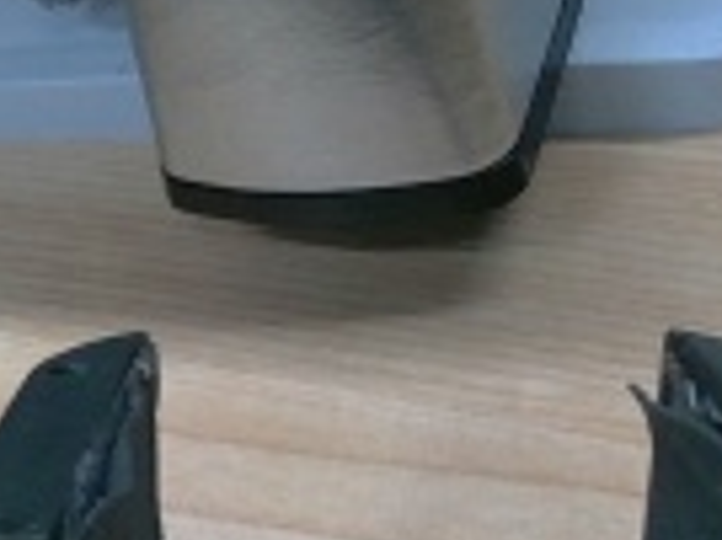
1. Report the depth value at pixel column 82, row 40. Report lengths in m. Tell me briefly.
That's 0.203 m.
2. Report the depth value at pixel column 227, row 302. Report lengths in m. Tell me briefly.
That's 0.165 m.
3. Report the depth value at pixel column 601, row 163. Report lengths in m. Tell me briefly.
That's 0.165 m.
4. Report the depth value at pixel column 419, row 505. Report lengths in m. Tell me briefly.
That's 0.135 m.
